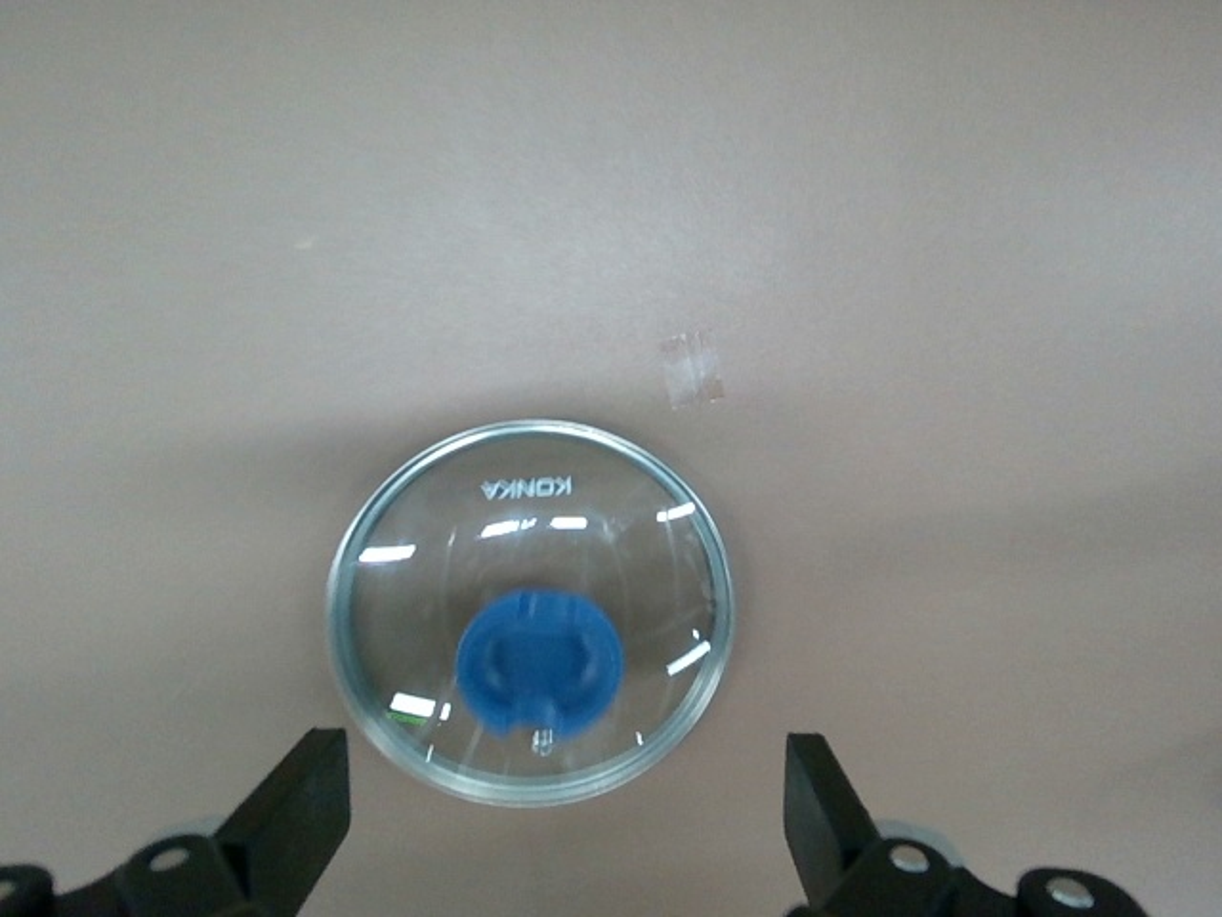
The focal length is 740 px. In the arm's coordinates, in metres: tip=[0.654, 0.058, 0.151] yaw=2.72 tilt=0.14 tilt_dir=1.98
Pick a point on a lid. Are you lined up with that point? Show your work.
Lid: pixel (531, 610)
Going straight down, the gripper lands at: (553, 544)
Error right in the image ~ -0.009 m
Error up in the image ~ -0.014 m
Image right, in the arm's axes = (cos(yaw), sin(yaw)) = (cos(2.72), sin(2.72)) = (-0.912, 0.409)
Image up, in the arm's axes = (-sin(yaw), cos(yaw)) = (-0.409, -0.912)
Move = error right * image right + error up * image up = -0.009 * (-0.912, 0.409) + (-0.014) * (-0.409, -0.912) = (0.014, 0.009) m
Goal = tip + move = (0.654, 0.058) + (0.014, 0.009) = (0.668, 0.067) m
Distance to move = sqrt(0.014**2 + 0.009**2) = 0.017 m
Lined up (within 0.02 m)? 0.017 < 0.02, so yes
